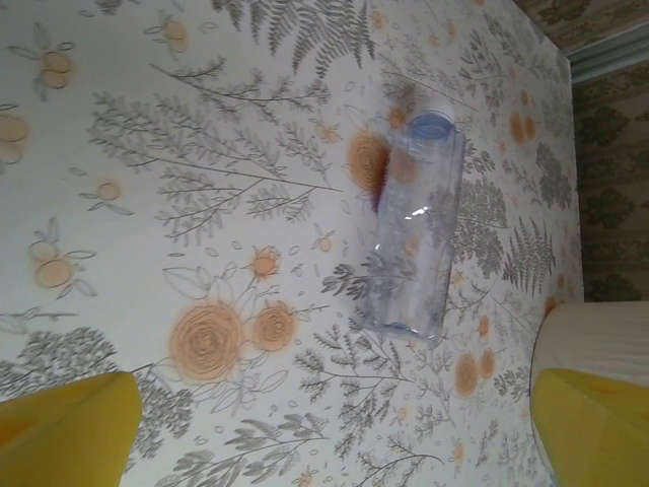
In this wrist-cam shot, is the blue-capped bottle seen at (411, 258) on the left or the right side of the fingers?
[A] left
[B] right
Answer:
B
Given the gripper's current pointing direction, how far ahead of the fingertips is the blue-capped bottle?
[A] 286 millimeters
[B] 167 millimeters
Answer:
B
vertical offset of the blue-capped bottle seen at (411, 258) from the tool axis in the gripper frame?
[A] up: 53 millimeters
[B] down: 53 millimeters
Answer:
B
